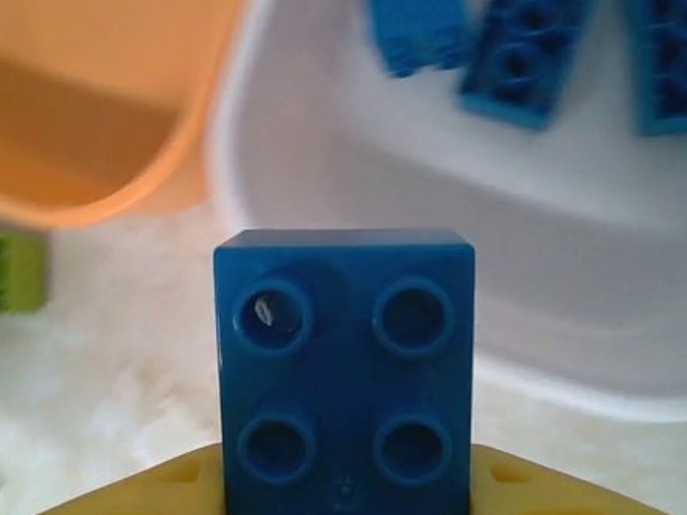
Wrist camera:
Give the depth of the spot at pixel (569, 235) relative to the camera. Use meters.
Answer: 0.205 m
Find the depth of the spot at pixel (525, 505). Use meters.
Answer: 0.072 m
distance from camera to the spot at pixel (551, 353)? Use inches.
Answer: 8.1 in
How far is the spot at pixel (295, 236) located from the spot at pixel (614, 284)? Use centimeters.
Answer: 15.4 cm
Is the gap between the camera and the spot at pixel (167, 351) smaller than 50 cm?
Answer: Yes
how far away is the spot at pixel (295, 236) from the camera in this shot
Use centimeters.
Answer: 8.1 cm
